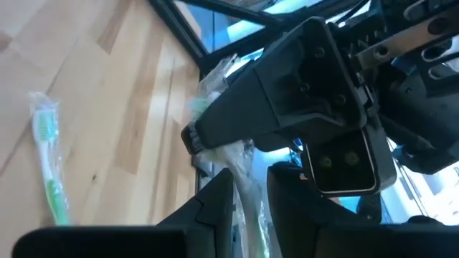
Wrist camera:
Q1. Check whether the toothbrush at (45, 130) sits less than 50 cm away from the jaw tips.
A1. yes

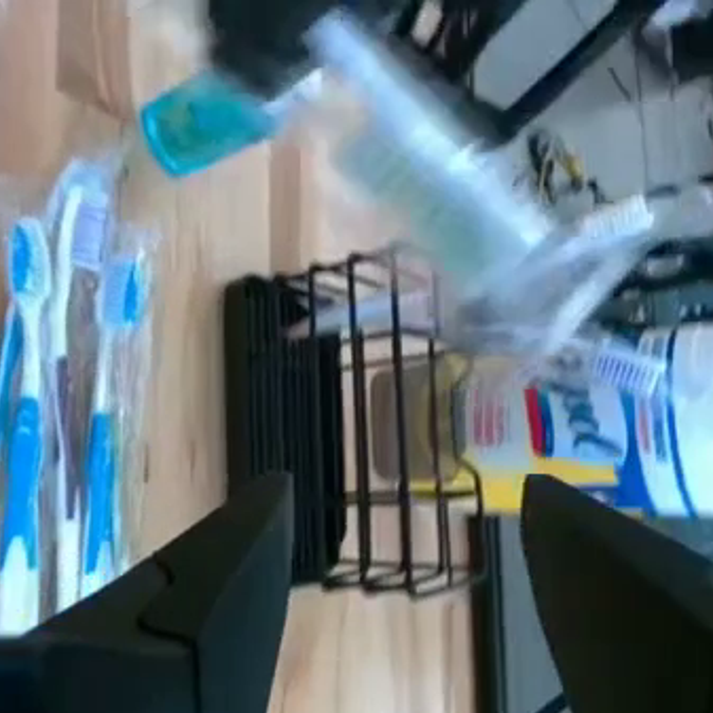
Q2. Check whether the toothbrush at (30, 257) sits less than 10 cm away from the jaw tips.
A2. no

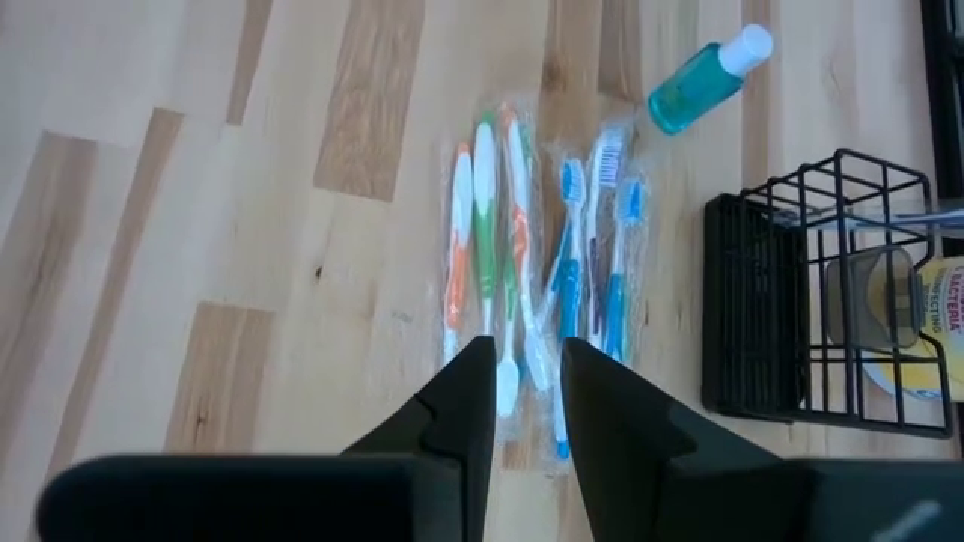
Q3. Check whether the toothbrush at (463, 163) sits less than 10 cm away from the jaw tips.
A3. no

